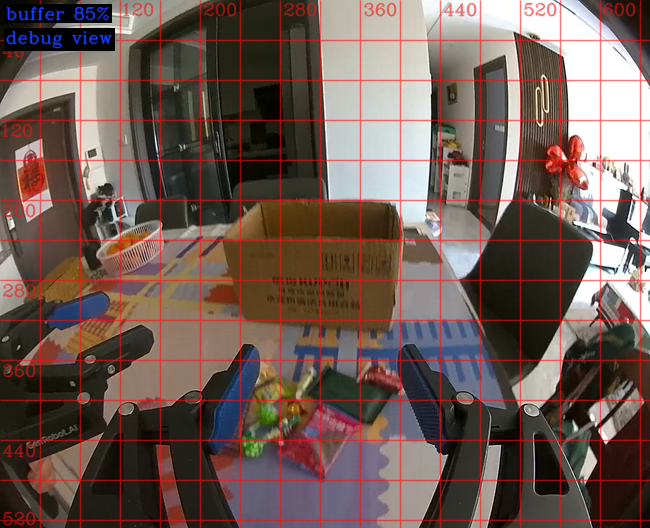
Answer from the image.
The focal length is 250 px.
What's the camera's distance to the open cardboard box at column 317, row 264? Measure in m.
0.303 meters.

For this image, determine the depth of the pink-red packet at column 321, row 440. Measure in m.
0.215 meters.

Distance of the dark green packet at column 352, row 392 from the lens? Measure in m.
0.269 meters.

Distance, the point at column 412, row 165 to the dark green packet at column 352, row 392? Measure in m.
1.364 meters.

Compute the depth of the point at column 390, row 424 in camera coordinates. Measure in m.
0.239 meters.

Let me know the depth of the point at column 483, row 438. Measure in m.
0.051 meters.

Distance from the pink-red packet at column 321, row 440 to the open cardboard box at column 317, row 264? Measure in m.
0.201 meters.

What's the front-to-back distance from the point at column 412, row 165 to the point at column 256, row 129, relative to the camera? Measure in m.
1.885 meters.

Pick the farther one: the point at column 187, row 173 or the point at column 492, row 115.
The point at column 492, row 115.

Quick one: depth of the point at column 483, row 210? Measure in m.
2.940 meters.

